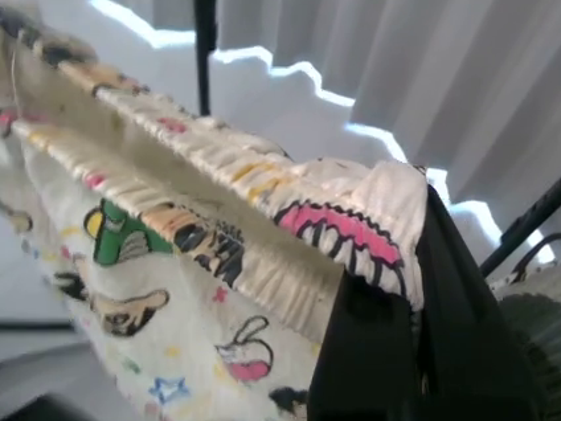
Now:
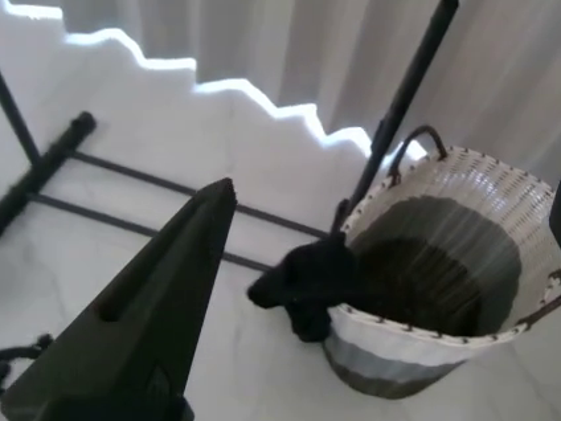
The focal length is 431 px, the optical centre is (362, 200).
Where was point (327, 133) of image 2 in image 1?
[453, 201]
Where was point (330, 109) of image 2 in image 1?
[461, 181]
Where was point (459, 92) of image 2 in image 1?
out of view
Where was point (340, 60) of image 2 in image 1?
[483, 138]
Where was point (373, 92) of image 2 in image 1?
[507, 173]
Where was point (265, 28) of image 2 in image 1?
[420, 95]
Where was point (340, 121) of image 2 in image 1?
[468, 193]
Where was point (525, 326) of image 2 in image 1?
out of view
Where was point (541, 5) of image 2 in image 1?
out of view
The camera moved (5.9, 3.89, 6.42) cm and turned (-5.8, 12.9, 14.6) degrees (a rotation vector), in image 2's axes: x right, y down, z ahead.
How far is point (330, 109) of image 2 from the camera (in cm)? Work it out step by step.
In image 1: (461, 181)
Lens distortion: small
With the camera's turn undone = (461, 181) rotated by (5.8, -12.9, -14.6) degrees = (350, 126)
Disparity in x = 350 - 330 = 20 px
Pixels from centre = 350 - 362 = -12 px
Depth = (focal length · move right - pixels from centre · move ahead) / disparity = (431 · 5.9 - (-12) · 6.42) / 20 = (2542.9 - (-77.04)) / 20 = 2619.94 / 20 = 131.0 cm
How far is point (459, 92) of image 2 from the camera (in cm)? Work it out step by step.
In image 1: out of view, so can't triangulate
Depth ≈ 125.3 cm
